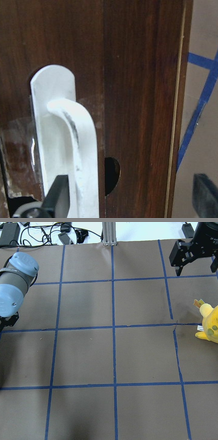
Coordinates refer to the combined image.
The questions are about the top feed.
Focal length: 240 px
Q1. Let me know if the handle at column 73, row 154 or the drawer at column 140, row 103 is nearer to the fingertips.
A1. the handle

